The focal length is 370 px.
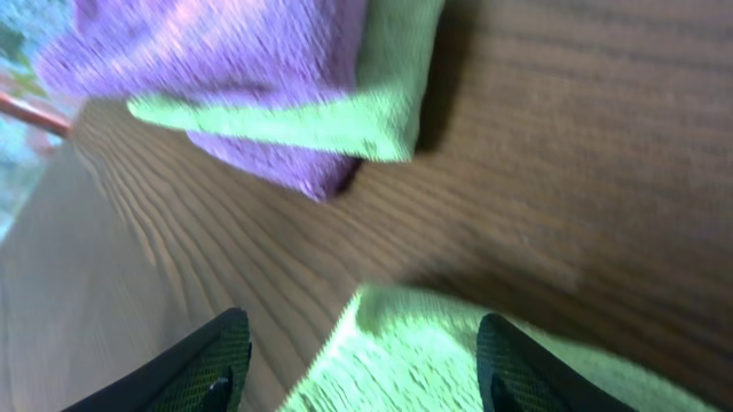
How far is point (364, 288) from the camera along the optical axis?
16.0cm

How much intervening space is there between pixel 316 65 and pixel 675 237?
0.12 metres

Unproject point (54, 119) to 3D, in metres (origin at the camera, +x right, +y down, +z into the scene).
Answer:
(-0.657, -0.180, 0.782)

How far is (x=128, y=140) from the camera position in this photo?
1.311 ft

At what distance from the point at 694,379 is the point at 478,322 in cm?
5.6

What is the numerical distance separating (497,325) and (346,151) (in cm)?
10.9

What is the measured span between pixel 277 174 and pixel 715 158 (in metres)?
0.17

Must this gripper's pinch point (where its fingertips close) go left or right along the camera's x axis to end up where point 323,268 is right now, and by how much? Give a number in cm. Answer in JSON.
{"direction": "left", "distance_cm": 1.9}

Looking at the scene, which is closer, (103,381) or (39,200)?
(103,381)

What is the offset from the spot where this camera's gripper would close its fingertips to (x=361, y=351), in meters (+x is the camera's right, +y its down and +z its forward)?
(0.000, 0.022, 0.047)

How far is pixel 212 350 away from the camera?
73mm

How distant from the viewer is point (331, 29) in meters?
0.13

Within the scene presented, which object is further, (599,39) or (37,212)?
(37,212)

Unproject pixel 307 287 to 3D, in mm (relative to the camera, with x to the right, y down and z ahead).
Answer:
(-27, 41, 181)

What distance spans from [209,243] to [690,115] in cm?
24.6

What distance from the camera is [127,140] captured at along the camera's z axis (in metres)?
0.40

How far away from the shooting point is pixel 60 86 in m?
0.17

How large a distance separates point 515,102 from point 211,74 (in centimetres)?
12.0

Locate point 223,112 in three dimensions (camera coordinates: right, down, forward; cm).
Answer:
(-6.6, -4.4, 17.7)

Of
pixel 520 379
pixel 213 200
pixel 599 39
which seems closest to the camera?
pixel 520 379

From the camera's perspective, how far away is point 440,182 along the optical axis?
0.16 metres

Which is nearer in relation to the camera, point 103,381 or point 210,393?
point 210,393

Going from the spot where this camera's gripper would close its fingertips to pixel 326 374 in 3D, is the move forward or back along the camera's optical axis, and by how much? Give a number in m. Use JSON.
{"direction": "forward", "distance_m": 0.055}

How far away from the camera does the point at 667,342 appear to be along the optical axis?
0.10 meters

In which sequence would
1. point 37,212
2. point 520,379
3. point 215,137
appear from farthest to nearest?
1. point 37,212
2. point 215,137
3. point 520,379

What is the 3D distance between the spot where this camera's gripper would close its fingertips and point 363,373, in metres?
0.05

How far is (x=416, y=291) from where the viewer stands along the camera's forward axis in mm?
144
